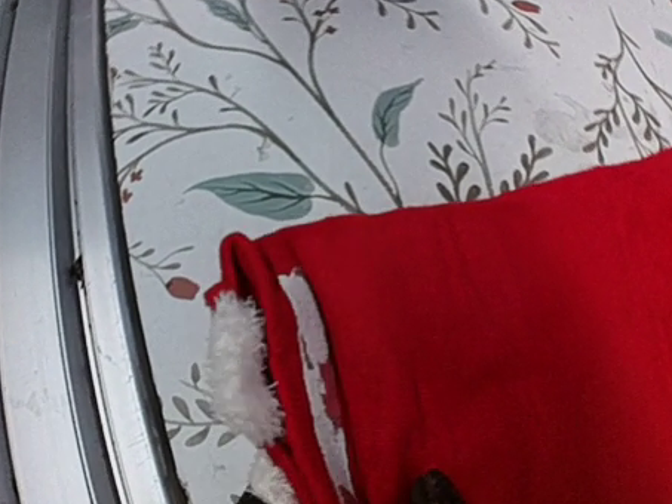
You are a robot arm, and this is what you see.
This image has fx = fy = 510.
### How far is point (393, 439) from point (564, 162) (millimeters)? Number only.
93

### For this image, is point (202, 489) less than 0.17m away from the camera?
Yes

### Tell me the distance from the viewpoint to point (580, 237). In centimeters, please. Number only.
11.2

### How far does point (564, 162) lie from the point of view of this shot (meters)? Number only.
0.135

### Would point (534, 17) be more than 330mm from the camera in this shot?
No

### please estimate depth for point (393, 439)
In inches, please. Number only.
3.6

